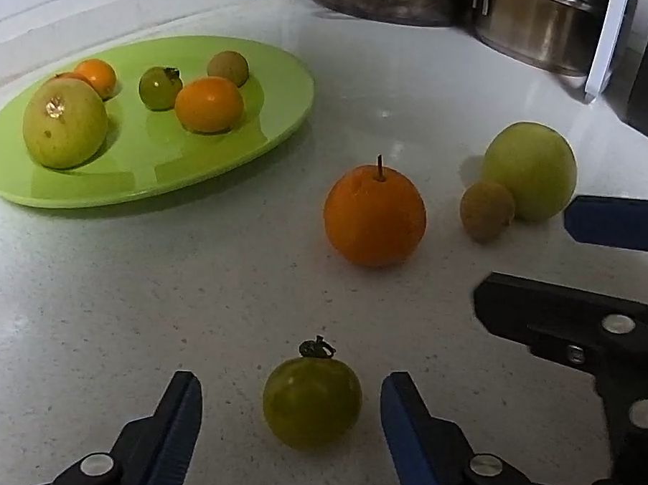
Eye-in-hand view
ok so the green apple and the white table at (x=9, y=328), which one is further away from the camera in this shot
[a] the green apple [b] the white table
[a]

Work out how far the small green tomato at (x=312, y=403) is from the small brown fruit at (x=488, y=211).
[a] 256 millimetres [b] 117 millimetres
[b]

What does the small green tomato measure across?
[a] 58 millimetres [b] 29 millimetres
[b]

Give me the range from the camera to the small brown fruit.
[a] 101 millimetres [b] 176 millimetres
[b]

